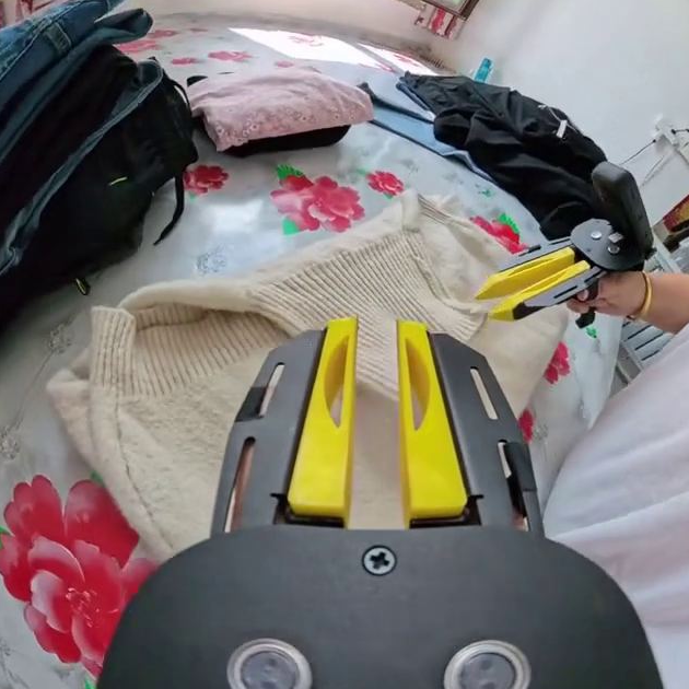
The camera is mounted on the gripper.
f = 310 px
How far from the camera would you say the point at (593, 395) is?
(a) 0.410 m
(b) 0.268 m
(a) 0.410 m

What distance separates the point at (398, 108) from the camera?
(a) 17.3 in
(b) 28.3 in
(b) 28.3 in

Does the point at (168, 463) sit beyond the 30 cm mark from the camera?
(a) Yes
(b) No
(b) No

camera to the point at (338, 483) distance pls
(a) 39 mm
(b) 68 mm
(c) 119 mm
(b) 68 mm

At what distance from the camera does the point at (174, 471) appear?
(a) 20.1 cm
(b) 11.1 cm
(a) 20.1 cm

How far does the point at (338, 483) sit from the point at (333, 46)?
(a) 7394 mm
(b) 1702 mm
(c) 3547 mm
(b) 1702 mm

